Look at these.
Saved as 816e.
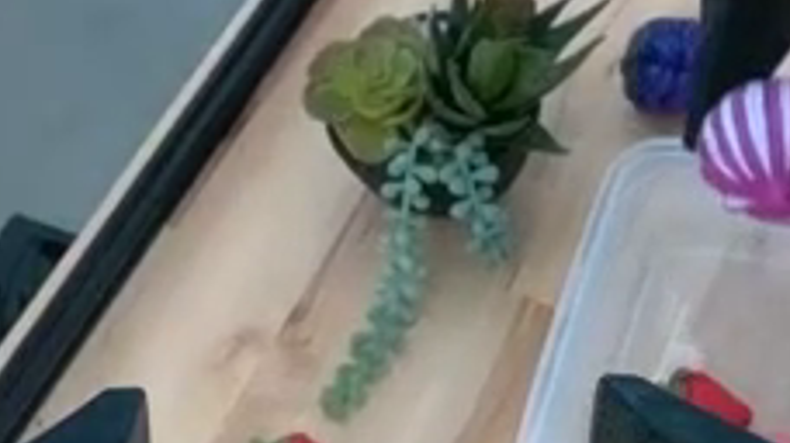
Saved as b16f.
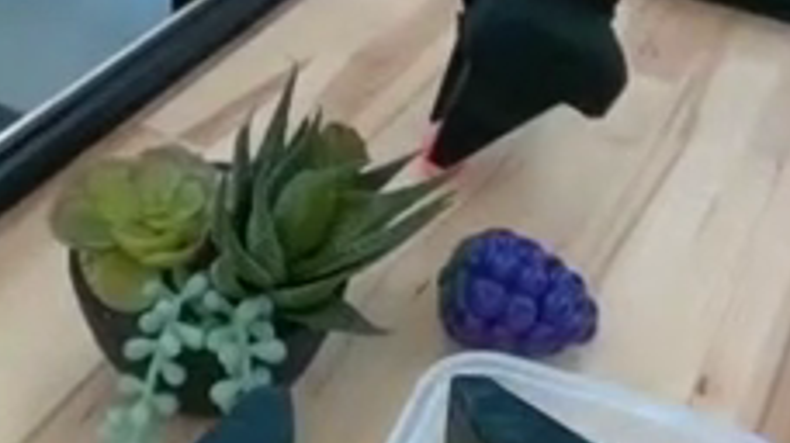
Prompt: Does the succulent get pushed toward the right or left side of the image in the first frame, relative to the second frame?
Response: right

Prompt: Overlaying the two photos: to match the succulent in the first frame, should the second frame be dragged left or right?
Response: right

